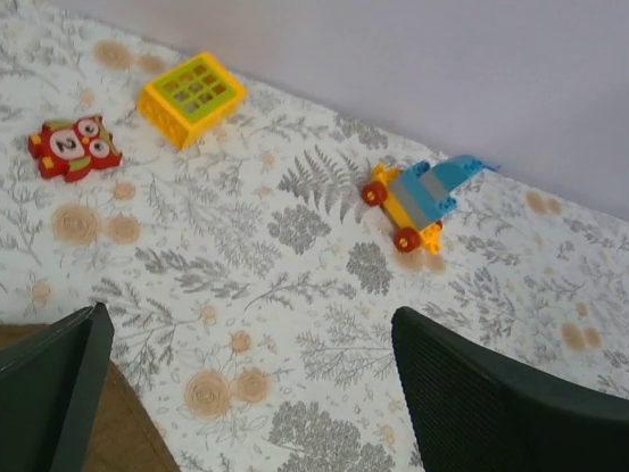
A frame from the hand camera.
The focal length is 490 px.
Assess if pixel (544, 450) is at a larger distance from the camera than pixel (586, 17). Yes or no? -> no
At which pixel can you see the owl block, and how far away, in centimetres? -> (73, 147), 40.3 centimetres
At which pixel can you see a blue cart, and how far away, in centimetres? -> (419, 200), 54.7 centimetres
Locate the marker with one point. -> not in view
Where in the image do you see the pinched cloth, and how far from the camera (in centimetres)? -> not in view
How much distance separates the camera from pixel (543, 297)? -> 67.0 centimetres
